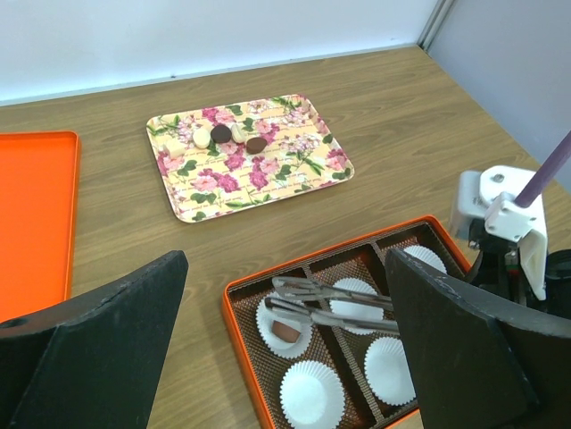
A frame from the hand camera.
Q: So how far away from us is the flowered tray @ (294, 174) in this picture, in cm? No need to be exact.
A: The flowered tray @ (294, 174) sits about 56 cm away.
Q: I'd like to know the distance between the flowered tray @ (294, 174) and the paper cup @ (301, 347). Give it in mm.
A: About 272 mm, straight-line.
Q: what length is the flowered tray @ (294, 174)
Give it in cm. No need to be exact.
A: around 30 cm
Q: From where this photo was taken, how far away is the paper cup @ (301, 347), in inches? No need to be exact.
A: 16 in.
